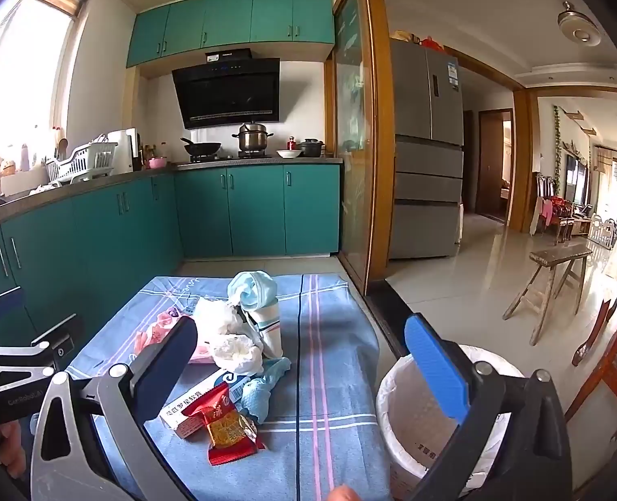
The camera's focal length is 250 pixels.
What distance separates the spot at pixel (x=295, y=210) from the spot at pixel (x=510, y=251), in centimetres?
246.7 cm
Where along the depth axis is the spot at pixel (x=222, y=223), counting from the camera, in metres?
1.837 m
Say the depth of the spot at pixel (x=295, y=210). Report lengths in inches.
74.2 in
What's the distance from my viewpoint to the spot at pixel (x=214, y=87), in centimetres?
166.1 cm
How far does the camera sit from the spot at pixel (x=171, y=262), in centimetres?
162.6 cm
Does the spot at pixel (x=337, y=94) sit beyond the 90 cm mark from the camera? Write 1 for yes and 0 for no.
1
